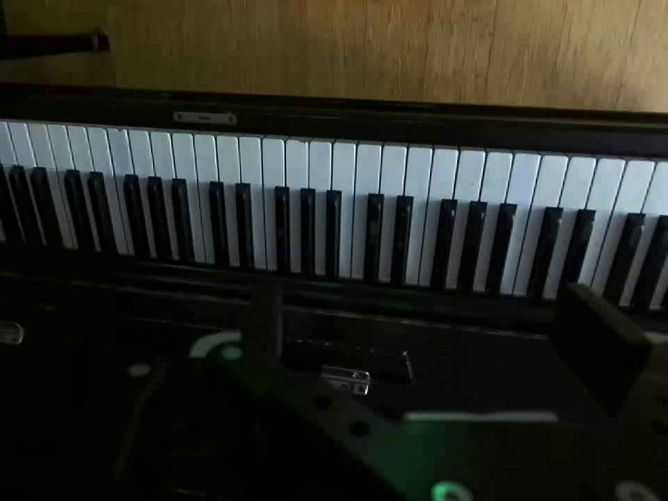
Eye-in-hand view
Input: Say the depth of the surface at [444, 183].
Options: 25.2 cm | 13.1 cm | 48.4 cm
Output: 48.4 cm
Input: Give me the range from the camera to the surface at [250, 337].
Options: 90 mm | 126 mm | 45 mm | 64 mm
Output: 126 mm
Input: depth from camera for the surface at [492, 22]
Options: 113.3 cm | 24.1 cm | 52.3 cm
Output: 113.3 cm
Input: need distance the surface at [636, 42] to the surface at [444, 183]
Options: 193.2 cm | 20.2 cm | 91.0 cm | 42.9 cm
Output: 91.0 cm
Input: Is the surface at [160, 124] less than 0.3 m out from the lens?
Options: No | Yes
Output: No
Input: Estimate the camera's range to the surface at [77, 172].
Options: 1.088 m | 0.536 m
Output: 0.536 m
